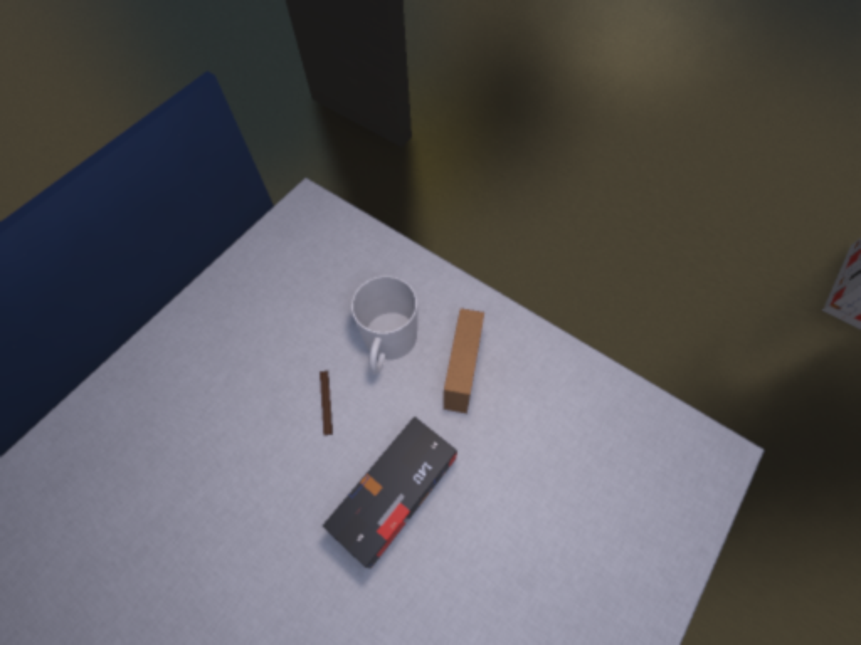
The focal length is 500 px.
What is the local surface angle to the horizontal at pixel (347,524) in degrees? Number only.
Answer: 0
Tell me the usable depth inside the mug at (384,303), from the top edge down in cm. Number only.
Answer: 10
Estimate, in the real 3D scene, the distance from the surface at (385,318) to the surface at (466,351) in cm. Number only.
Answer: 17
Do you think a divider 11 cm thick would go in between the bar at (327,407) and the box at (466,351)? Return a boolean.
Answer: true
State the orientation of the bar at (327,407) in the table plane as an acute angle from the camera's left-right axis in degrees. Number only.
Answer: 81
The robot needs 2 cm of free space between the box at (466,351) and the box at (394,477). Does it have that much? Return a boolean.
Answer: true
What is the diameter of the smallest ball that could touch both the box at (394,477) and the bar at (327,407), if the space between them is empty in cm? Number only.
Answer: 8
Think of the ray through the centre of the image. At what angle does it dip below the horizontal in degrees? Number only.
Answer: 63
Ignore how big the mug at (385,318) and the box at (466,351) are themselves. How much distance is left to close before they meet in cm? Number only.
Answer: 6
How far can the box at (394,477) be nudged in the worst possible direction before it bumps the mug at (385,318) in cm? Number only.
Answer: 8
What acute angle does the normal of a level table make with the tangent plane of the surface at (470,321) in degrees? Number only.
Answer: 90
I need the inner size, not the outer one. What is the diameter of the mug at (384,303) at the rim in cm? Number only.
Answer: 8
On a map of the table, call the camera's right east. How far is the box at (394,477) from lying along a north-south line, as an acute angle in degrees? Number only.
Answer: 41
